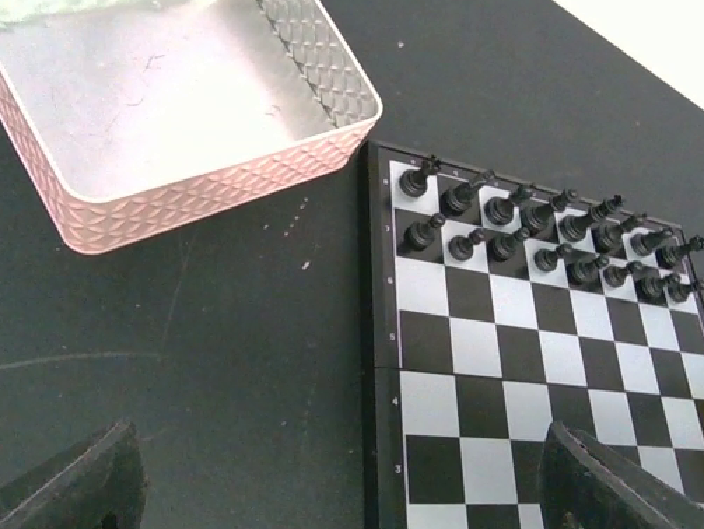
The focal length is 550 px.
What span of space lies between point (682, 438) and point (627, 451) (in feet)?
0.17

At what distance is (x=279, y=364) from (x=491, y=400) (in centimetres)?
11.6

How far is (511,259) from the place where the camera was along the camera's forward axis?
342 millimetres

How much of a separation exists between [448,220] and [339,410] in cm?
13.3

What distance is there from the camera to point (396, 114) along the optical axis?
374 mm

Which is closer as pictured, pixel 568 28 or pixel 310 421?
pixel 310 421

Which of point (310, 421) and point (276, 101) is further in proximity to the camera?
point (276, 101)

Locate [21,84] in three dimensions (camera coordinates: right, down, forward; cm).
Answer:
(-16.8, -9.1, 27.4)

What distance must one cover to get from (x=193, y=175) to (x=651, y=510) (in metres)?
0.21

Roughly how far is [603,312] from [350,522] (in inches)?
8.44

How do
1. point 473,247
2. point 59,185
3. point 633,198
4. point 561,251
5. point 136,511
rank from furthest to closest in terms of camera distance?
point 633,198 → point 561,251 → point 473,247 → point 59,185 → point 136,511

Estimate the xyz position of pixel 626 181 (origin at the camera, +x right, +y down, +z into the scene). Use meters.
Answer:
(0.227, -0.069, 0.456)

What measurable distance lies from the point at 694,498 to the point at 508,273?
17.3cm

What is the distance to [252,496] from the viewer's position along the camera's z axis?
240mm

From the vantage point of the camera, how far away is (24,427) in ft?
0.70

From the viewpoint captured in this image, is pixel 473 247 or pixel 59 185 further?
pixel 473 247

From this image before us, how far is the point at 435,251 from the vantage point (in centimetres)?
32.0

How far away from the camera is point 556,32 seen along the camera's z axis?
50.8 centimetres

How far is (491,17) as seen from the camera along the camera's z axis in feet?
1.55

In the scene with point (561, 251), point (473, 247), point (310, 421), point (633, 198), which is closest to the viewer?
point (310, 421)

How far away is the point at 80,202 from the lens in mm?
214

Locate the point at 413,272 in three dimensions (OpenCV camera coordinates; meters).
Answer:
(0.034, 0.004, 0.307)

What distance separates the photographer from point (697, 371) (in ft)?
1.23
